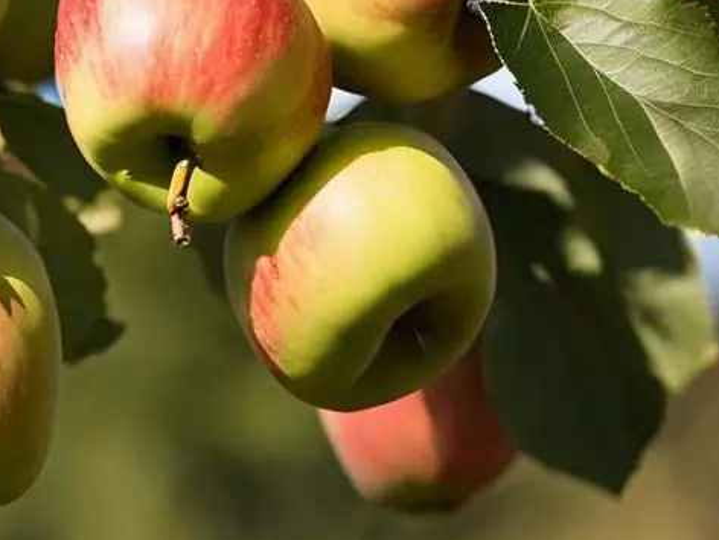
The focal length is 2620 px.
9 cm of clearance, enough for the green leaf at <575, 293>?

yes

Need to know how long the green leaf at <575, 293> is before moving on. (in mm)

108 mm

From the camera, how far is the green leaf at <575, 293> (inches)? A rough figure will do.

28 in

